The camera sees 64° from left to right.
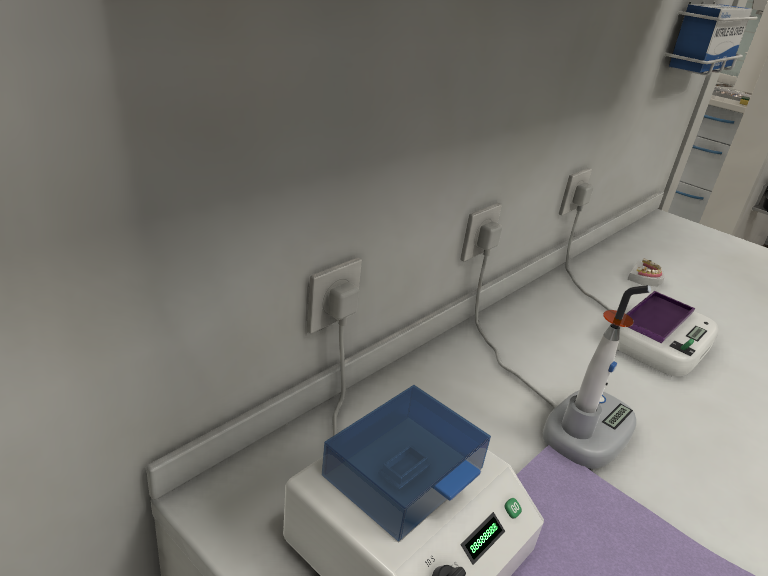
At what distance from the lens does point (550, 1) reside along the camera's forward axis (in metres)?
0.88

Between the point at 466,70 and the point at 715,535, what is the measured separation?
65.5cm

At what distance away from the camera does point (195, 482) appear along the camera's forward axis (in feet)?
2.37

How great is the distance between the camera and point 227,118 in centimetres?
56.7

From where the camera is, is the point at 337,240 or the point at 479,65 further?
the point at 479,65

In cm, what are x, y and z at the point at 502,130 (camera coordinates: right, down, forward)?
(18.0, -24.0, 93.6)

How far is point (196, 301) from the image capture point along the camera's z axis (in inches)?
24.89

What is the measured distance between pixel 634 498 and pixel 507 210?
0.50 metres

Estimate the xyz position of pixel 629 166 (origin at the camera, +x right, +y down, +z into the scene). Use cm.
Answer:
(56.7, -28.0, 142.0)

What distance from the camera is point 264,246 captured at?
670 millimetres

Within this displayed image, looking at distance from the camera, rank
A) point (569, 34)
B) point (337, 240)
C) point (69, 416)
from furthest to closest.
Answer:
point (569, 34) → point (337, 240) → point (69, 416)

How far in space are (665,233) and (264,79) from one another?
126.8 centimetres

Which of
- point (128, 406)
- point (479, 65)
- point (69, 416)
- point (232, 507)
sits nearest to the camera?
point (69, 416)

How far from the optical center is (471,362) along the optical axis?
3.236ft

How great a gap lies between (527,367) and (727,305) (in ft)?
1.78

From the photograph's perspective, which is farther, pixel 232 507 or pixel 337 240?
pixel 337 240

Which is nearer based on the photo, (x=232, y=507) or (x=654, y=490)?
(x=232, y=507)

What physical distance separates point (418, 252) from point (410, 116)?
217mm

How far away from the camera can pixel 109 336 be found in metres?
0.57

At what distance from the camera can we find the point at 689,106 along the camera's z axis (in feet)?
5.12

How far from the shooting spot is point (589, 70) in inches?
41.92

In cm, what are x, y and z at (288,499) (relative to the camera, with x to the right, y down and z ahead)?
(-9.6, 21.3, 61.9)

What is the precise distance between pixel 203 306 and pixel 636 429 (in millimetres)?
636
